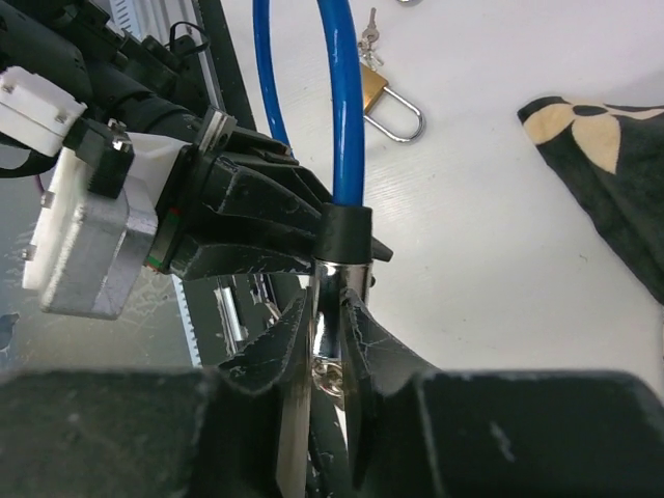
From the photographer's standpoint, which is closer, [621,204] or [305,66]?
[621,204]

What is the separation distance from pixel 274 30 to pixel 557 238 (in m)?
0.433

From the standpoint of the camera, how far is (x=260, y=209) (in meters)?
0.185

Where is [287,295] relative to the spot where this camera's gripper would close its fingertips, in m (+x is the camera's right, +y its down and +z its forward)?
(-0.053, 0.040, 0.361)

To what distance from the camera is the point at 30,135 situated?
0.357 feet

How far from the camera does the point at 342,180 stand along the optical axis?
151 millimetres

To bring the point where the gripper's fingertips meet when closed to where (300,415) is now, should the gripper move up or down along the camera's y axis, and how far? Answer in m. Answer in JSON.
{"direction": "down", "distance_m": 0.019}

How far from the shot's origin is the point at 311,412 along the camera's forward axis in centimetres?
49.0

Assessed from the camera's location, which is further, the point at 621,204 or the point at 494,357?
the point at 494,357

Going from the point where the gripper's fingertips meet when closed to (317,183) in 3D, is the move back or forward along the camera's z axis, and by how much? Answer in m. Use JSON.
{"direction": "forward", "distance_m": 0.107}

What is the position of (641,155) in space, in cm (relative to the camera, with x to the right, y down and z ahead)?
(25.5, -7.8, 33.0)

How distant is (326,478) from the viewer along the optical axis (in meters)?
0.488

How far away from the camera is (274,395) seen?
48 millimetres

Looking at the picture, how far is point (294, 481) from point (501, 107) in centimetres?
46.5

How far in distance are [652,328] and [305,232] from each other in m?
0.388

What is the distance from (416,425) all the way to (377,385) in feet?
0.075

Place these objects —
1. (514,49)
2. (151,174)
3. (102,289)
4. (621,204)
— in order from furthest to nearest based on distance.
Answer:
(514,49), (621,204), (151,174), (102,289)

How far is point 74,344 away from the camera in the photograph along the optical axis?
22.94 inches

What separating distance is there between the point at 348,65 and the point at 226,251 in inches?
3.73

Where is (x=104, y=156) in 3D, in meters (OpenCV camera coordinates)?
(-0.065, -0.027, 0.114)

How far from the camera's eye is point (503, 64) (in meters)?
0.451

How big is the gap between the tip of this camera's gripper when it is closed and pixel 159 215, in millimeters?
82

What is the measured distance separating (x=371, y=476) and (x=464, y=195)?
0.419 m

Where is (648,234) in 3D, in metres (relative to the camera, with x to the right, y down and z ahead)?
(0.274, -0.013, 0.347)

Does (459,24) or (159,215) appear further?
(459,24)

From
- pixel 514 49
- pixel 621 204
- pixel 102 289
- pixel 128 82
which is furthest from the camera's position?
pixel 514 49

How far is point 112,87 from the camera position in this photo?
20.3 centimetres
